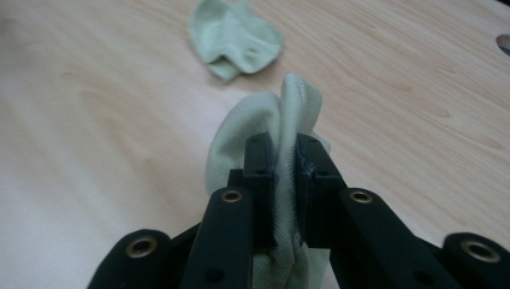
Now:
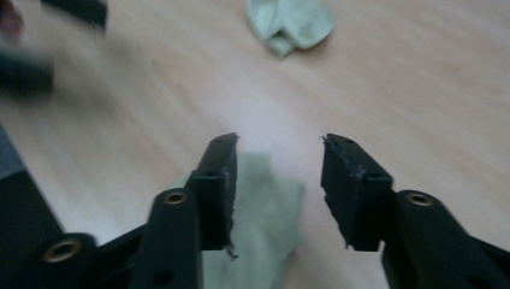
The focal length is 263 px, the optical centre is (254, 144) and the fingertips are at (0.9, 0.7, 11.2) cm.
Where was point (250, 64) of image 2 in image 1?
[192, 91]
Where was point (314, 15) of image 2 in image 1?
[260, 37]
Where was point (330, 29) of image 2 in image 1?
[276, 53]
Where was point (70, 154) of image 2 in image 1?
out of view
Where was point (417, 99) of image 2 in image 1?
[368, 125]
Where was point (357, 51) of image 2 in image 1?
[307, 73]
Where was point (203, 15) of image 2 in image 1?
[141, 35]
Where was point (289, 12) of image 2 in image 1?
[233, 35]
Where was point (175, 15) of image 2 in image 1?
[107, 35]
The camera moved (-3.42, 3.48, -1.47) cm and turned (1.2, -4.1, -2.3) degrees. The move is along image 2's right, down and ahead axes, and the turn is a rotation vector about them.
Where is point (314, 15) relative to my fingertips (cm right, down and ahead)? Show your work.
In image 1: (260, 37)
Lens distortion: small
Corrected for the turn = (260, 37) rotated by (-1.2, 4.1, 2.3) degrees = (283, 44)
Parallax in x = 283 - 314 = -31 px
Pixels from centre = 283 - 254 = 29 px
Depth = (focal length * move right - pixels from centre * move ahead) / parallax = (263 * (-3.42) - 29 * (-1.47)) / (-31) = (-899.46 - (-42.63)) / (-31) = -856.83 / (-31) = 27.6 cm
Right of the camera: about 6.4 cm
Down from the camera: about -13.7 cm
Offset = (right, down, depth) - fingertips = (6.4, -13.7, 27.6) - (0.9, 0.7, 11.2) = (5.5, -14.4, 16.4) cm
Would the fingertips close on that exact spot? no
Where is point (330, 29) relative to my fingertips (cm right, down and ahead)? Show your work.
In image 1: (276, 53)
Lens distortion: small
Corrected for the turn = (276, 53) rotated by (-1.2, 4.1, 2.3) degrees = (298, 60)
Parallax in x = 298 - 330 = -32 px
Pixels from centre = 298 - 254 = 44 px
Depth = (focal length * move right - pixels from centre * move ahead) / parallax = (263 * (-3.42) - 44 * (-1.47)) / (-32) = (-899.46 - (-64.68)) / (-32) = -834.78 / (-32) = 26.1 cm
Right of the camera = (x - centre x) * depth / focal length = (330 - 254) * 26.1 / 263 = 7.5 cm
Down from the camera = (y - centre y) * depth / focal length = (29 - 144) * 26.1 / 263 = -11.4 cm
Offset = (right, down, depth) - fingertips = (7.5, -11.4, 26.1) - (0.9, 0.7, 11.2) = (6.6, -12.1, 14.9) cm
Would the fingertips close on that exact spot? no
